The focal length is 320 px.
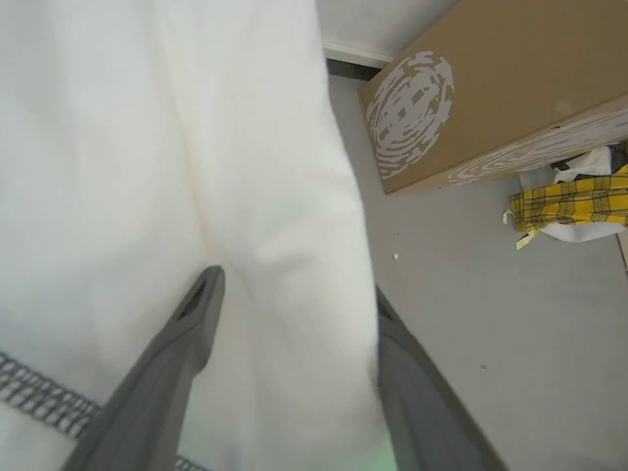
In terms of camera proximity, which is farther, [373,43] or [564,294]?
[564,294]

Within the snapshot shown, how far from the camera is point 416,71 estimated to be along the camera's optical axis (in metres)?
0.62

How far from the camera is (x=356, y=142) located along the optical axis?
0.71 meters

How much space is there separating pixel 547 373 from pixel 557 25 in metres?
0.85

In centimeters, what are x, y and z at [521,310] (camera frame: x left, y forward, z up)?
(-53.8, 88.8, -19.7)

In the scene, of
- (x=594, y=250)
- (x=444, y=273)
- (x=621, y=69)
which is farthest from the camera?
(x=594, y=250)

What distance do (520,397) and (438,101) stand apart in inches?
29.24

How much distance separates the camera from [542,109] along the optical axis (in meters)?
0.48

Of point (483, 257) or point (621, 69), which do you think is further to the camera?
point (483, 257)

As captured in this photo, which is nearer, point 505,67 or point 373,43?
point 505,67

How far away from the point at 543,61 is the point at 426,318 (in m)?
0.49

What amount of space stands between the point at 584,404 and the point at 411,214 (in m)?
0.80

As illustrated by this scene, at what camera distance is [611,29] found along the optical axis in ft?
1.32

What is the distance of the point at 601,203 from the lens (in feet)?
2.77

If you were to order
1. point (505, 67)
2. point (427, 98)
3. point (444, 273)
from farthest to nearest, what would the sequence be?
point (444, 273)
point (427, 98)
point (505, 67)

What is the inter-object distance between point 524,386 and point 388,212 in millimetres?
581

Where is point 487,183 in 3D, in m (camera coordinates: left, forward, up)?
(-0.472, 0.930, 0.142)

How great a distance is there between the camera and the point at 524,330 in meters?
0.88

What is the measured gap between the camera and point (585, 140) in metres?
0.69

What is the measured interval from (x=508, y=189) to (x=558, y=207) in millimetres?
130

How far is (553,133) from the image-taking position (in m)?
0.53

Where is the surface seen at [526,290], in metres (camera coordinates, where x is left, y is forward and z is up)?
(-0.573, 0.919, -0.150)

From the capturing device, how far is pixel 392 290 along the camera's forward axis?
0.68 metres
